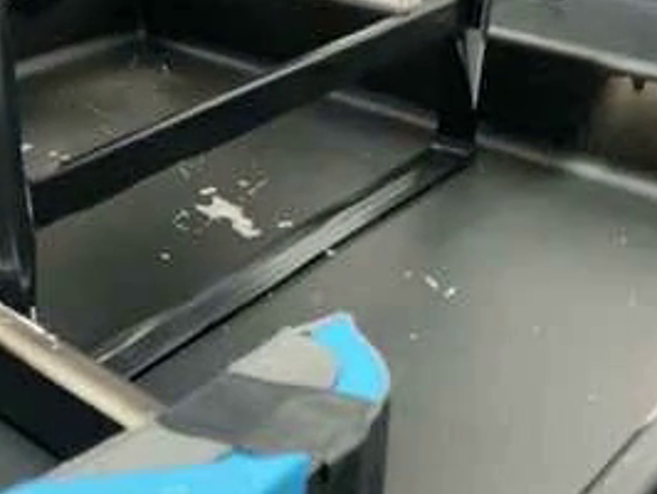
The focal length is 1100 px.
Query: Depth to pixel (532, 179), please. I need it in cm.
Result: About 43.5 cm.
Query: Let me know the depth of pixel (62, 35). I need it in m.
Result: About 0.531 m.
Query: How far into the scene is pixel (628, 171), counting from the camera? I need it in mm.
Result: About 436 mm.
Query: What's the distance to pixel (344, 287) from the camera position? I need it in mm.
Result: About 359 mm.
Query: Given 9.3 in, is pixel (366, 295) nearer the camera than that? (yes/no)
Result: No.
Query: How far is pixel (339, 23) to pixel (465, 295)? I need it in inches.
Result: About 7.4 in.
